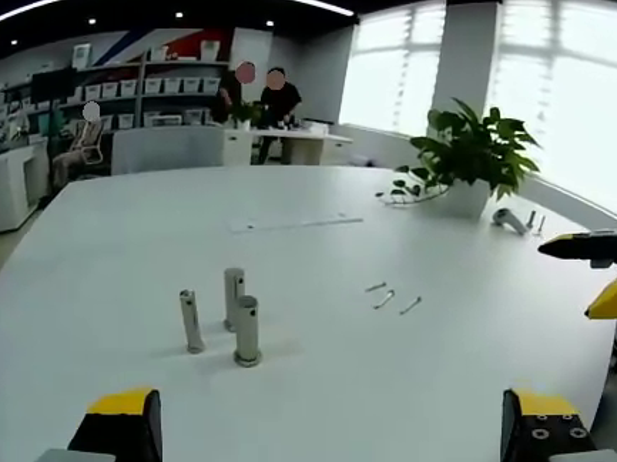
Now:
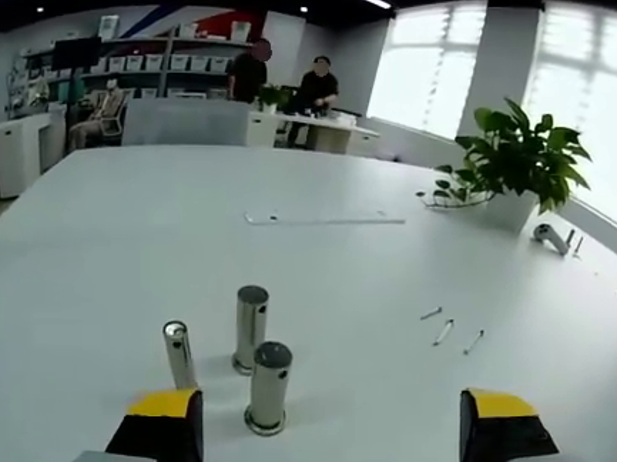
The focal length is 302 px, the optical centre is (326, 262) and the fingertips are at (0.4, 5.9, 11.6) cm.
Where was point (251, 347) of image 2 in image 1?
[236, 309]
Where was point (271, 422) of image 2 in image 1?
[252, 356]
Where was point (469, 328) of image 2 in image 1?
[409, 296]
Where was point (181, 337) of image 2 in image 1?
[191, 297]
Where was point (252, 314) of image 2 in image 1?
[235, 285]
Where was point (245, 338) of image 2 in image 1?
[231, 302]
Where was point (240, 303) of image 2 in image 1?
[226, 279]
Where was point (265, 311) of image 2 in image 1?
[243, 282]
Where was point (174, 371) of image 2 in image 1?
[187, 329]
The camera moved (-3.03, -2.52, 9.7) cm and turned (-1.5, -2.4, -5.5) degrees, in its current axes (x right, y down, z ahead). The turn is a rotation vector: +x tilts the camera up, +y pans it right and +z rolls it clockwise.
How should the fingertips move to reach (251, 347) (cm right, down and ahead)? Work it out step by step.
Same point in image 1: (236, 309)
Lens distortion: small
With the camera's turn undone = (236, 309) rotated by (1.5, 2.4, 5.5) degrees = (246, 292)
Shift in y = 292 - 347 = -55 px
Pixels from centre = 292 - 262 = 30 px
Depth = (focal length × move down - pixels from centre × move ahead) / shift = (302 × (-2.52) - 30 × 9.7) / (-55) = (-761.04 - 291) / (-55) = -1052.04 / (-55) = 19.1 cm
Right of the camera ≈ -5.0 cm
Down from the camera ≈ 5.6 cm
Offset = (right, down, depth) - fingertips = (-5.0, 5.6, 19.1) - (0.4, 5.9, 11.6) = (-5.4, -0.3, 7.5) cm
If I closed now, would that point be between the fingertips? no
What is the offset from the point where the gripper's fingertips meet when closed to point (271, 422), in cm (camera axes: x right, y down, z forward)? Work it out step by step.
Same point in image 1: (252, 356)
Lens distortion: too large to triangulate
Depth by eye ≈ 15.9 cm
Right of the camera ≈ -3.3 cm
Down from the camera ≈ 9.5 cm
Offset = (right, down, depth) - fingertips = (-3.3, 9.5, 15.9) - (0.4, 5.9, 11.6) = (-3.7, 3.6, 4.3) cm
If I closed now, would that point be between the fingertips? no
